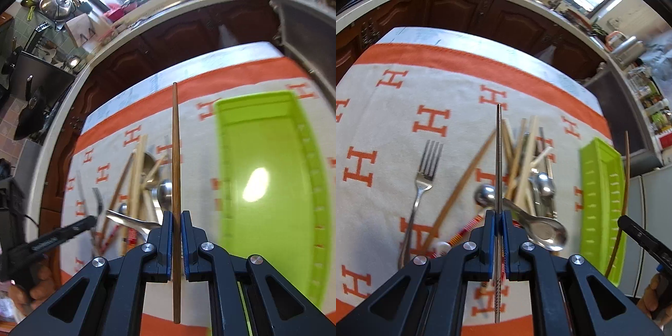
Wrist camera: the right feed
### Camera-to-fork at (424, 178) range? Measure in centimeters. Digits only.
15.5

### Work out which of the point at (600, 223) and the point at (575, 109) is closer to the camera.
point at (600, 223)

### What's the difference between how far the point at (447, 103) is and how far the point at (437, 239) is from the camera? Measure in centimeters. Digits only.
5.2

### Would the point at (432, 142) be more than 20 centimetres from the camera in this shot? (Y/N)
N

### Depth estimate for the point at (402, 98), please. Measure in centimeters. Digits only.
16.8

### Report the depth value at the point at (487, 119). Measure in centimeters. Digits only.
21.3

